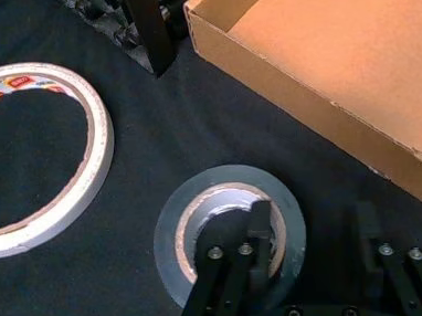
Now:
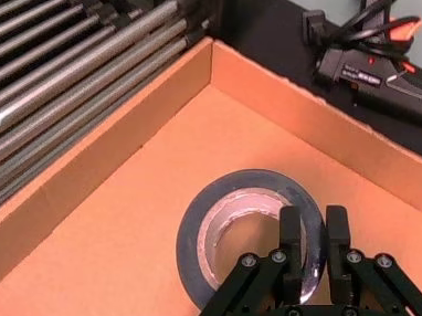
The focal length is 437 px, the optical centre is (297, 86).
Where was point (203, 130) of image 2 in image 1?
out of view
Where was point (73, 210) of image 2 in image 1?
out of view
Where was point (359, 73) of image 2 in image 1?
out of view
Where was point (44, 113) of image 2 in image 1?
out of view
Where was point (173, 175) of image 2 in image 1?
out of view
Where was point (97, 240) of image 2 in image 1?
out of view
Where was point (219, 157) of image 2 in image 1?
out of view
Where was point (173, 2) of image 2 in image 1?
out of view
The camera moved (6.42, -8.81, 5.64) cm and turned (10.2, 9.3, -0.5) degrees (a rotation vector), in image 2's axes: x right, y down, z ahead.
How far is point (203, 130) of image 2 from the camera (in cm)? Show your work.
Same point in image 1: out of view, so can't triangulate
Depth by eye ≈ 27.5 cm
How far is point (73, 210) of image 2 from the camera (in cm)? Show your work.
Same point in image 1: out of view, so can't triangulate
Depth by eye ≈ 22.6 cm
